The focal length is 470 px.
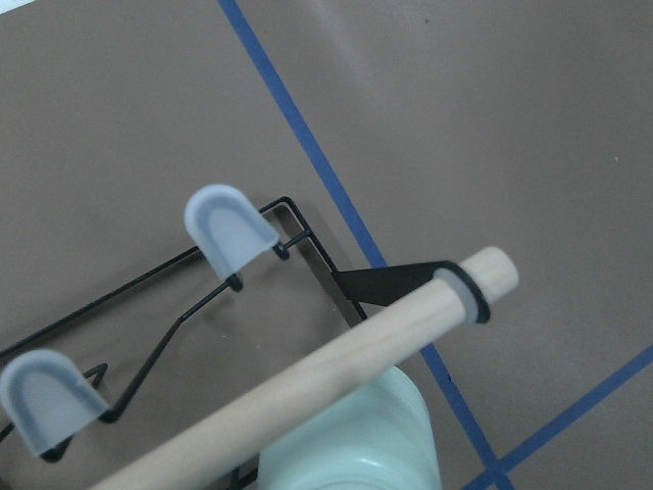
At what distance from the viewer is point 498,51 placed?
13.39 inches

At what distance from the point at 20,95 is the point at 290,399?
0.271 metres

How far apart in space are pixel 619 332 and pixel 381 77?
24.6cm

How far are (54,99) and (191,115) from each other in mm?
80

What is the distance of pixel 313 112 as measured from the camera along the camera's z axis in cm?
31.1

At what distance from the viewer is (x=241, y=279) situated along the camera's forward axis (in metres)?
0.286

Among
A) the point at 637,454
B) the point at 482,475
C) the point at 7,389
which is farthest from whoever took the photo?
the point at 637,454

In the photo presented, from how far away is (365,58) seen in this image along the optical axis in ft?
1.054

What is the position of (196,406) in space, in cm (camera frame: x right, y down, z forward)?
(-7.7, 9.4, 27.9)

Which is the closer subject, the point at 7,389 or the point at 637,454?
the point at 7,389

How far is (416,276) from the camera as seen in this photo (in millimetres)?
149

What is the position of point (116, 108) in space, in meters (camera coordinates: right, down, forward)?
(-0.128, -0.084, 0.289)

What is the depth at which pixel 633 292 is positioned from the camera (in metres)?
0.340

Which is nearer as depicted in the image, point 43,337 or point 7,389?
point 7,389

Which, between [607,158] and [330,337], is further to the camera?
[607,158]

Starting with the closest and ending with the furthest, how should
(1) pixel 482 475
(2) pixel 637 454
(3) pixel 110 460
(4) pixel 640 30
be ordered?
(3) pixel 110 460, (1) pixel 482 475, (2) pixel 637 454, (4) pixel 640 30

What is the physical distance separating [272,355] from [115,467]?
10.7cm

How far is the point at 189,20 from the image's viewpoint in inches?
11.91

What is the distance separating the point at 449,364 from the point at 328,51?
0.223m

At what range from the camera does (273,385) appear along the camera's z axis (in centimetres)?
11.6

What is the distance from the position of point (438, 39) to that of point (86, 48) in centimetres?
23.1

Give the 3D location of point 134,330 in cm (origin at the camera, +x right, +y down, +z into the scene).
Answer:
(-11.3, 4.9, 27.8)

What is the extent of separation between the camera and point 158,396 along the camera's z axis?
0.906 feet
